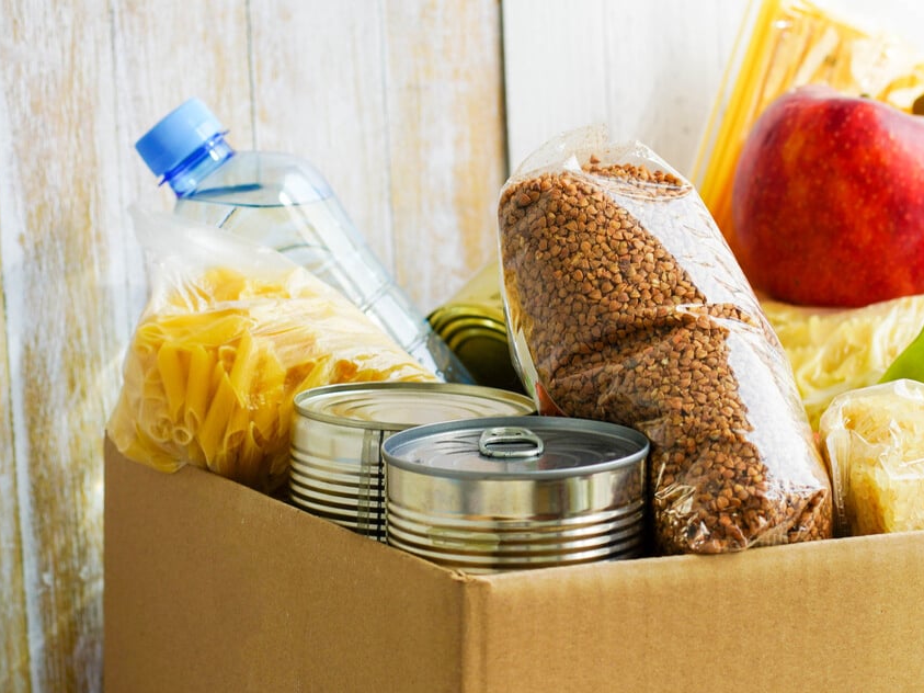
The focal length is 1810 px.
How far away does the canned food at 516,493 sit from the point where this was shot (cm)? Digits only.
56.8
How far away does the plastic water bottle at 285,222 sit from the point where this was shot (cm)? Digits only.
83.6
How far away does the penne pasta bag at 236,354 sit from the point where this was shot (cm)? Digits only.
68.9
